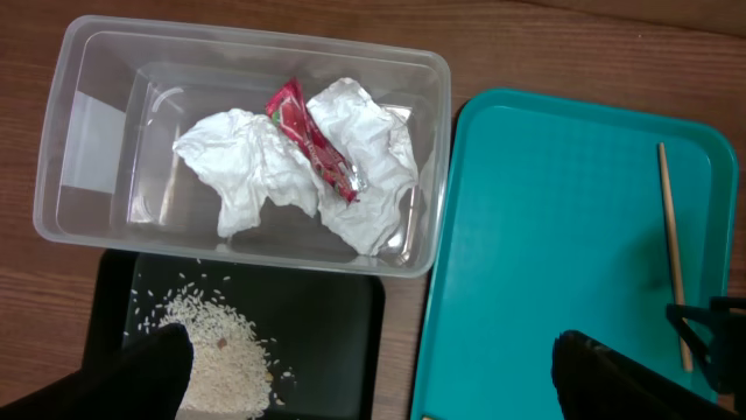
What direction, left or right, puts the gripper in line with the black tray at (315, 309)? That's left.
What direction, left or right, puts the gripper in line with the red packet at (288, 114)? That's left.
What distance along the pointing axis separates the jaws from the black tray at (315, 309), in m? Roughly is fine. 0.24 m or so.
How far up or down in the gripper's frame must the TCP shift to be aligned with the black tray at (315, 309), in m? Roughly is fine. You'd move 0.19 m down.
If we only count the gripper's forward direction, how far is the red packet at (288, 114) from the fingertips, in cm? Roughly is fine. Something like 30 cm.
